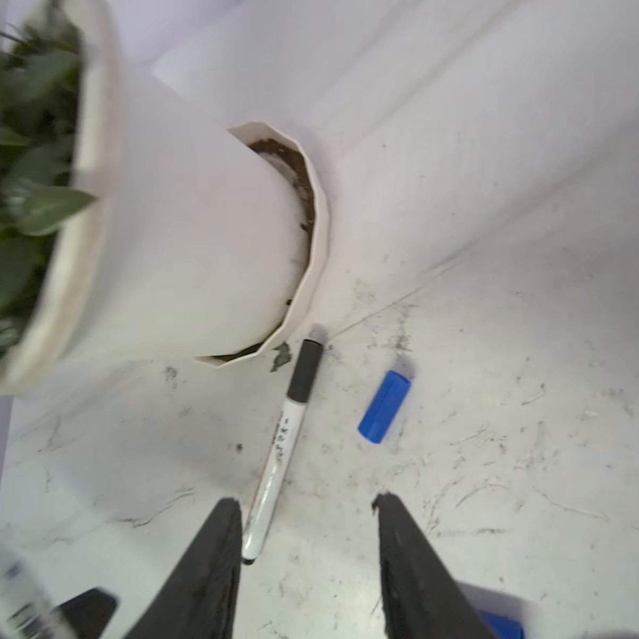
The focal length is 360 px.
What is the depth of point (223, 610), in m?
0.077
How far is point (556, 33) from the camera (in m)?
0.163
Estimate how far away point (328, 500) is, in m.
0.207
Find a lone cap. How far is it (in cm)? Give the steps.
Position in the image: (385, 407)
Edge pixels: (367, 439), (402, 374)
Size in pixels = sqrt((402 - 367)^2 + (439 - 374)^2) = 74 px
True size ≈ 3.6 cm
Depth = focal length * true size / size in pixels = 360 * 3.6 / 74 = 17.5 cm
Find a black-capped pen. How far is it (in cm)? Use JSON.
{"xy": [286, 438], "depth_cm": 21.5}
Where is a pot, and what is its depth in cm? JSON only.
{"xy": [198, 248], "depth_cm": 15.8}
